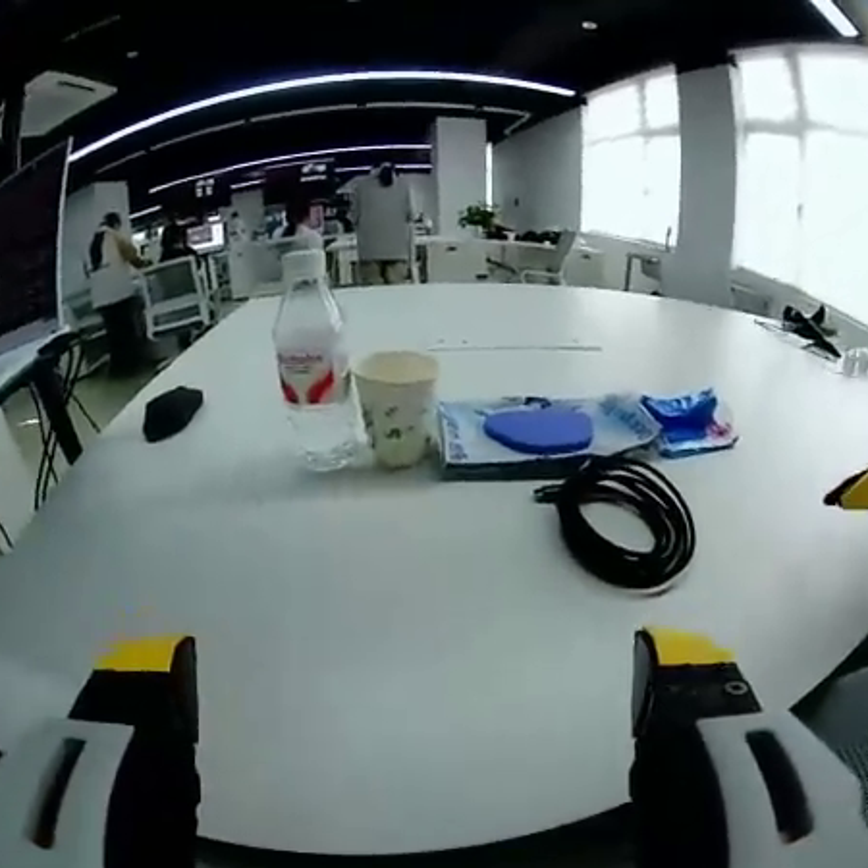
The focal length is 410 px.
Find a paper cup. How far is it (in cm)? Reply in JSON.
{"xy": [396, 380], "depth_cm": 31.1}
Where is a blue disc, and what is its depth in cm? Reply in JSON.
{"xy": [542, 433], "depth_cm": 35.4}
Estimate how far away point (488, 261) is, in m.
3.258
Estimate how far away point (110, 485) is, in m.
0.322
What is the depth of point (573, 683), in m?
0.174
